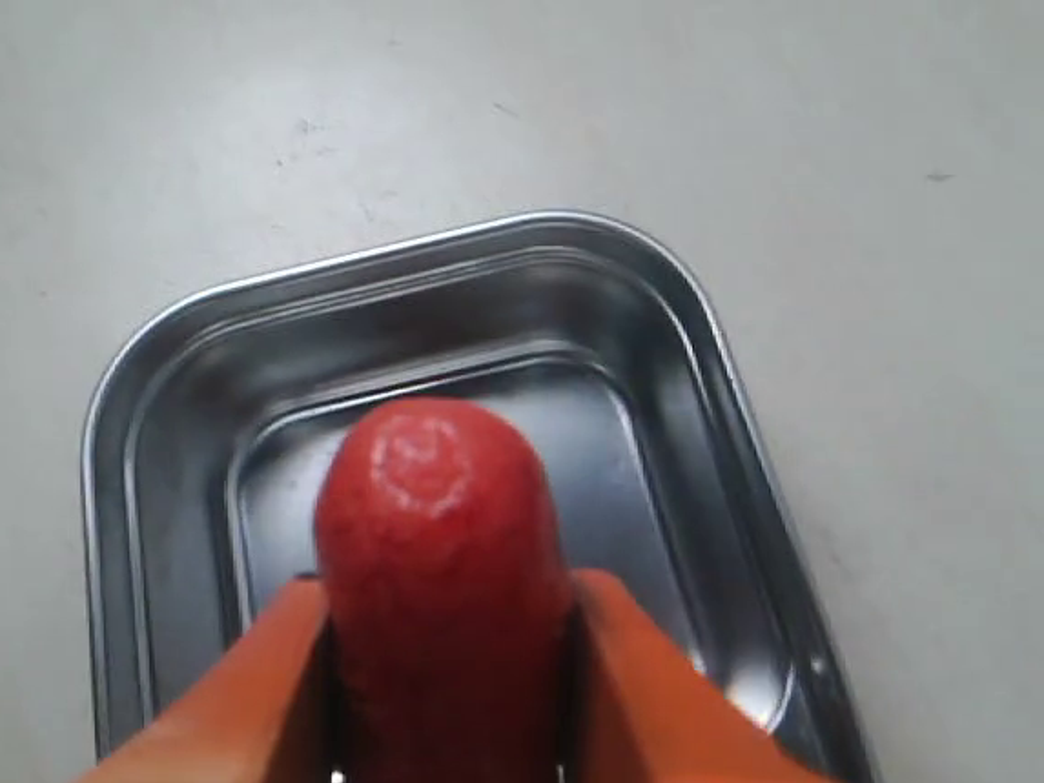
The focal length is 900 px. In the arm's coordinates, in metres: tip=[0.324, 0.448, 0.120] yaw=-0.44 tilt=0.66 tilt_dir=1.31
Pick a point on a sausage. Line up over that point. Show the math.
Sausage: at (434, 547)
Spot straight below the gripper: (510, 652)
Gap right in the image ≈ 0.003 m
Gap up in the image ≈ 0.007 m
Image right, in the arm's axes = (cos(yaw), sin(yaw)) = (cos(-0.44), sin(-0.44)) = (0.905, -0.426)
Image up, in the arm's axes = (-sin(yaw), cos(yaw)) = (0.426, 0.905)
Move = gap right × image right + gap up × image up = 0.003 × (0.905, -0.426) + 0.007 × (0.426, 0.905) = (0.006, 0.005) m
Target = tip + move = (0.324, 0.448) + (0.006, 0.005) = (0.330, 0.453) m
Length of the move = √(0.006² + 0.005²) = 0.008 m
Already lined up (within 0.02 m)? 0.008 < 0.02, so yes
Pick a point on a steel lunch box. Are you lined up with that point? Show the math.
Steel lunch box: at (170, 457)
Spot straight below the gripper: (510, 652)
Gap right in the image ≈ -0.084 m
Gap up in the image ≈ 0.047 m
Image right, in the arm's axes = (cos(yaw), sin(yaw)) = (cos(-0.44), sin(-0.44)) = (0.905, -0.426)
Image up, in the arm's axes = (-sin(yaw), cos(yaw)) = (0.426, 0.905)
Move = gap right × image right + gap up × image up = -0.084 × (0.905, -0.426) + 0.047 × (0.426, 0.905) = (-0.056, 0.078) m
Target = tip + move = (0.324, 0.448) + (-0.056, 0.078) = (0.268, 0.526) m
Length of the move = √((-0.056)² + 0.078²) = 0.096 m
Lined up (within 0.02 m)? 0.096 ≥ 0.02, so no
